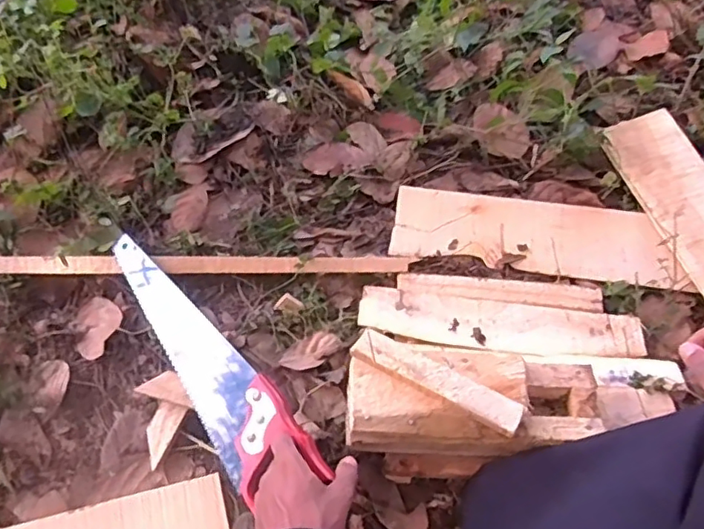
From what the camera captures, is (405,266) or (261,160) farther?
(261,160)

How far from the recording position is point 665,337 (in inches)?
29.79

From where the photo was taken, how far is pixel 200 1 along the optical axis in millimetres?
1029

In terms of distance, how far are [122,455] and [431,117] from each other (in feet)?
2.133

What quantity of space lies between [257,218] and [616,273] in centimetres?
48.7

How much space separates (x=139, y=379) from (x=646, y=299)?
0.646 meters

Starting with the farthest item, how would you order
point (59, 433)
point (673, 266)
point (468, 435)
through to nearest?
1. point (673, 266)
2. point (59, 433)
3. point (468, 435)

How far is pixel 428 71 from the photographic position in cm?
101.9

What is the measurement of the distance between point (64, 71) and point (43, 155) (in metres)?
0.177

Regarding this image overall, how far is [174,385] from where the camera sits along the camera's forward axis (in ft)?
2.181

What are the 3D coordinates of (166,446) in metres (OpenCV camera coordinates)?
(-0.205, 0.202, 0.661)

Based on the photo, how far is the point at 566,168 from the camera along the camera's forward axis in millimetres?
889

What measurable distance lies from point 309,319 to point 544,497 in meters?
0.328

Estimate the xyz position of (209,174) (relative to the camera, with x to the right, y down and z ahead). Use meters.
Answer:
(-0.206, -0.130, 0.859)

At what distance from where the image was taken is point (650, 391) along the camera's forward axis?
686 millimetres

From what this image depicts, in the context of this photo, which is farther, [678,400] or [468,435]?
[678,400]

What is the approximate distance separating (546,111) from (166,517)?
2.373 ft

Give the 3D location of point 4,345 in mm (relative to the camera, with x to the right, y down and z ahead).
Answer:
(-413, 96, 711)

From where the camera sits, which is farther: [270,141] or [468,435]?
[270,141]

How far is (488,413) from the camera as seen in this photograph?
583 mm

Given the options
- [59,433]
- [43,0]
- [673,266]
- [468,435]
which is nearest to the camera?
[468,435]

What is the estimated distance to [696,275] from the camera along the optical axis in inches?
30.71

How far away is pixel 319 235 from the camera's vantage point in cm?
81.3
